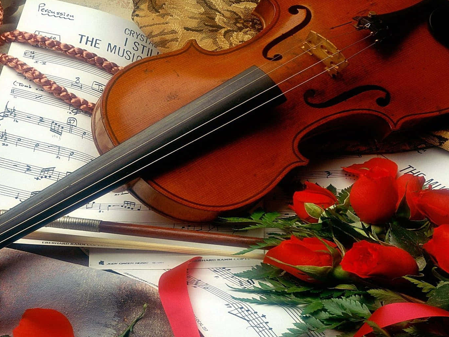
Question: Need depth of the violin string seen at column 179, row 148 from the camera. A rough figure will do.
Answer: 19 in.

